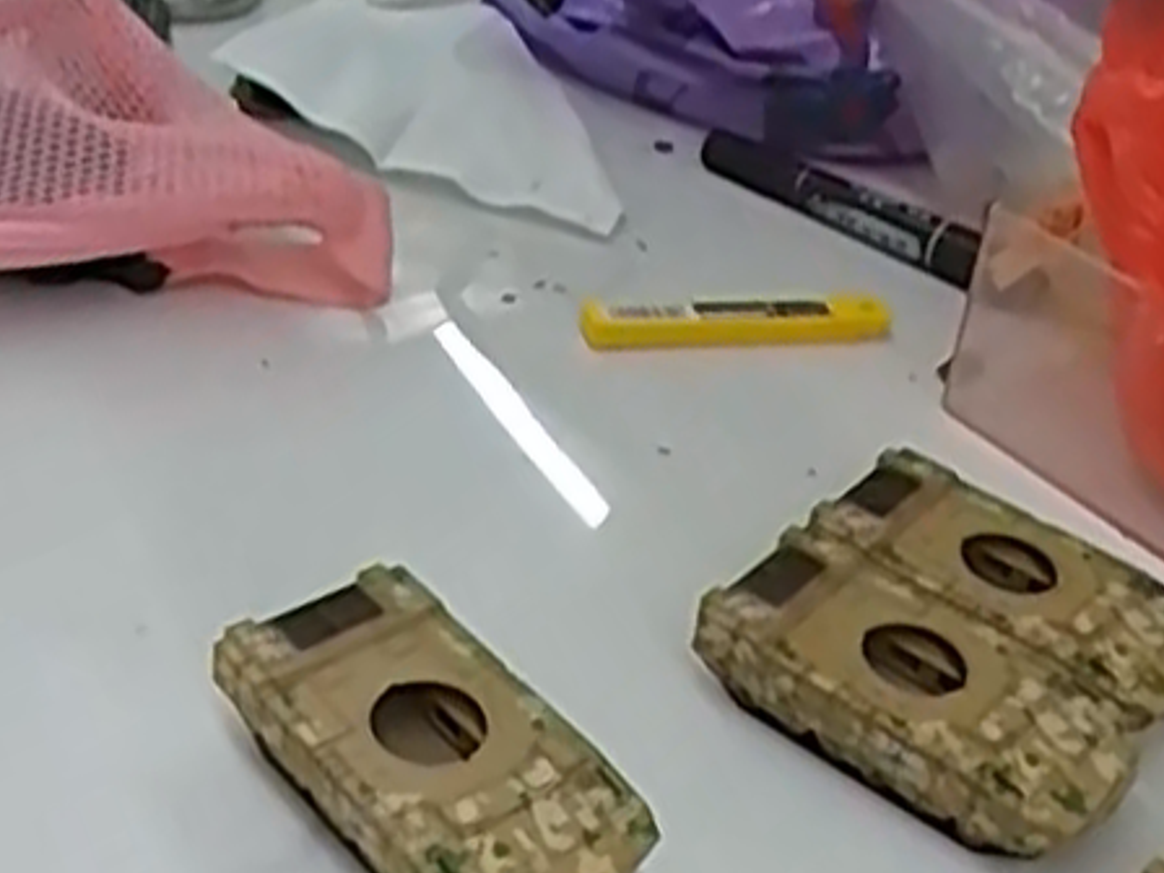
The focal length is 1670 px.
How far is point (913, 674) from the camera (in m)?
0.376
